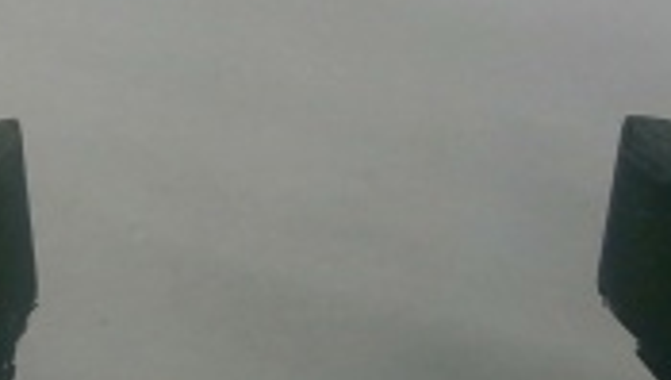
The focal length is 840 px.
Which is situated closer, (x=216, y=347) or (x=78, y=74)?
(x=216, y=347)

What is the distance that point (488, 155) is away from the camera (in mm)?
154

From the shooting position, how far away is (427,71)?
0.162m

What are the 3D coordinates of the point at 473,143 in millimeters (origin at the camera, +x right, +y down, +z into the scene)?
(25, -8, 155)

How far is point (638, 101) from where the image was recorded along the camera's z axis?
0.162 meters

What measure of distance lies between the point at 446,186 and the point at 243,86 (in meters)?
0.042

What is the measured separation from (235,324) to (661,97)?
0.297 feet

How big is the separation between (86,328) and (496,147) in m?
0.079

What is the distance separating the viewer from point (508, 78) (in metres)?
0.162

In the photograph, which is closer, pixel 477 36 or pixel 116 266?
pixel 116 266

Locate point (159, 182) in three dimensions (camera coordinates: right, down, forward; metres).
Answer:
(-0.032, -0.001, 0.148)

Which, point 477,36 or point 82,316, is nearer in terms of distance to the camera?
point 82,316

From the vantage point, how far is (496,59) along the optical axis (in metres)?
0.164

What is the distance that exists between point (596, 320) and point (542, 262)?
12 mm

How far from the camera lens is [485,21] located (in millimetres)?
168

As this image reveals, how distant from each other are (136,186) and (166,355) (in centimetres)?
3.2

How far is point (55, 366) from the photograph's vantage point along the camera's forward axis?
132 mm

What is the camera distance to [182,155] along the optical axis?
0.150 meters

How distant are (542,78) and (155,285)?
83 mm

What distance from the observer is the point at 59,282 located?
0.138 m

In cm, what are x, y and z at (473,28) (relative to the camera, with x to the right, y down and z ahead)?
(2.7, -3.2, 16.8)
